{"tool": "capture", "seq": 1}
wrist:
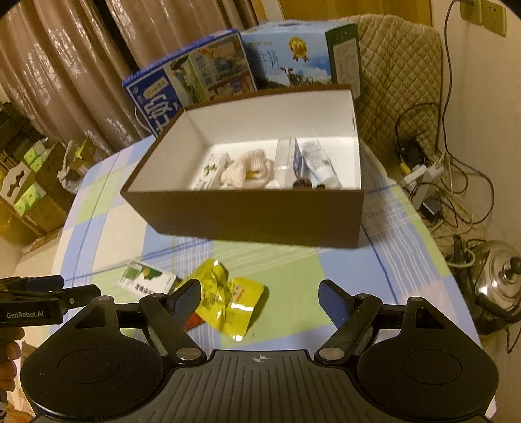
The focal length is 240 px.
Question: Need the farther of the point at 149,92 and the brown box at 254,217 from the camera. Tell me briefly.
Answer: The point at 149,92 is more distant.

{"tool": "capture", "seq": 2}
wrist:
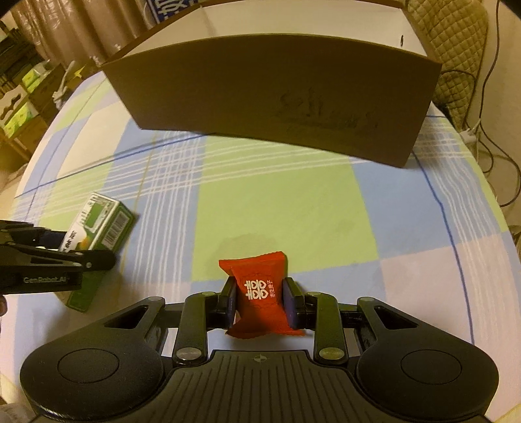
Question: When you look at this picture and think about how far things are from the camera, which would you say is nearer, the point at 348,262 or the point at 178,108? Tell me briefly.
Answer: It's the point at 348,262.

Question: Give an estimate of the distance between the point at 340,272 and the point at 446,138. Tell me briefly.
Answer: Best guess: 21.7 centimetres.

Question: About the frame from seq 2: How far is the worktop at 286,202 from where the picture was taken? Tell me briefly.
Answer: 20.8 centimetres.

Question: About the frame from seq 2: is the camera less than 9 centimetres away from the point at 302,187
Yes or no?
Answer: No

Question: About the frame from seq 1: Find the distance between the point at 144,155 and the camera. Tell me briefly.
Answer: 38.1 centimetres from the camera.

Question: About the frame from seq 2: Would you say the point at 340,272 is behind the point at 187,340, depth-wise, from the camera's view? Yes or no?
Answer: Yes

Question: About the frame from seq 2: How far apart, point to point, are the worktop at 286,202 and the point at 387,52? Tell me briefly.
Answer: It's about 14.5 centimetres.

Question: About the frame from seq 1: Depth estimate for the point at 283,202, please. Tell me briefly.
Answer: About 25.8 centimetres.

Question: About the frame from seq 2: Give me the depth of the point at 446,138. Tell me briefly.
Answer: 21.3 centimetres or so.

